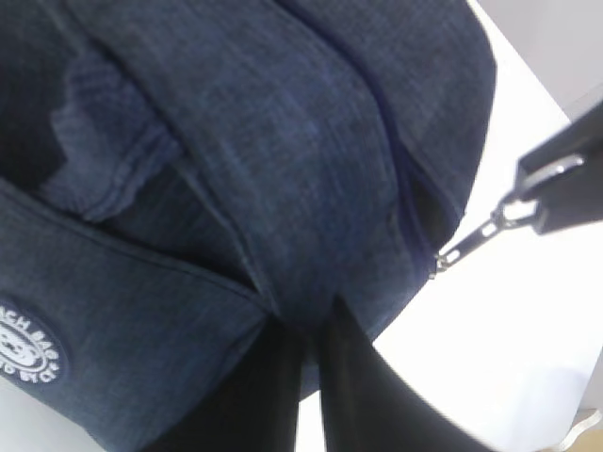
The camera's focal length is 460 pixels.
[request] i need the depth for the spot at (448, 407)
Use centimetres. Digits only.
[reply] 30.8
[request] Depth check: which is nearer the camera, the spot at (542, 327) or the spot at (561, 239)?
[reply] spot at (542, 327)
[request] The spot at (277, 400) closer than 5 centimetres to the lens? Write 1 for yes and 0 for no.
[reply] 0
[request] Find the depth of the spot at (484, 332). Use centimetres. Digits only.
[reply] 35.3
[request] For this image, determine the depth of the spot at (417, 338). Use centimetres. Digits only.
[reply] 31.8
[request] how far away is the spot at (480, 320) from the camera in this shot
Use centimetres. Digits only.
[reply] 35.7
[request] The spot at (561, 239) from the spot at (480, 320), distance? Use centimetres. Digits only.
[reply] 17.1
